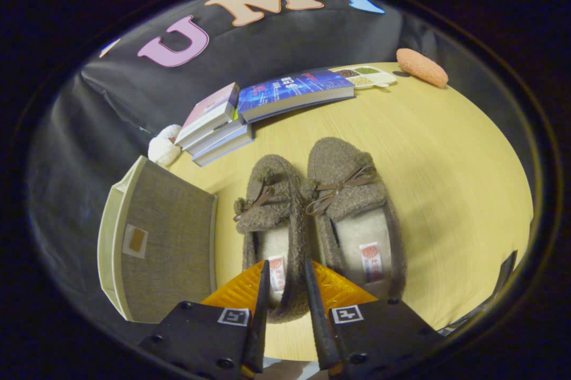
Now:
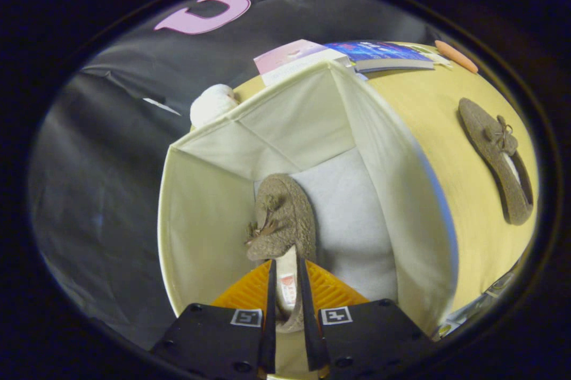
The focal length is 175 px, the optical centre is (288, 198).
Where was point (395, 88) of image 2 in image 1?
[279, 133]
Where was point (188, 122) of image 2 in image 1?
hidden
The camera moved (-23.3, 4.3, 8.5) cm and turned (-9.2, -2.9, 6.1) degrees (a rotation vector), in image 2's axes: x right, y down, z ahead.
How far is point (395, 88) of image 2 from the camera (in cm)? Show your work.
In image 1: (279, 133)
Lens distortion: too large to triangulate
Depth ≈ 22.7 cm
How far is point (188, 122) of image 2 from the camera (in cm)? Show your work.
In image 1: hidden, so can't triangulate
Depth ≈ 64.4 cm
